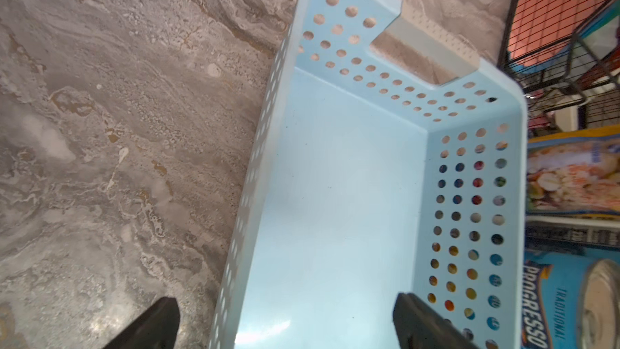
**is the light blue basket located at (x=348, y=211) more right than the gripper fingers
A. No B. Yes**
B

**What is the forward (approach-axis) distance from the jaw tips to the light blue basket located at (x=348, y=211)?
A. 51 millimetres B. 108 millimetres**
B

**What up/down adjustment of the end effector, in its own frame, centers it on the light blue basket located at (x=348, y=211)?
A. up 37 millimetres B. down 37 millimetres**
B

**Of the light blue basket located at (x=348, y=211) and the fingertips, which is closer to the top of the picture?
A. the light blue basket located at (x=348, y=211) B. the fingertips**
A

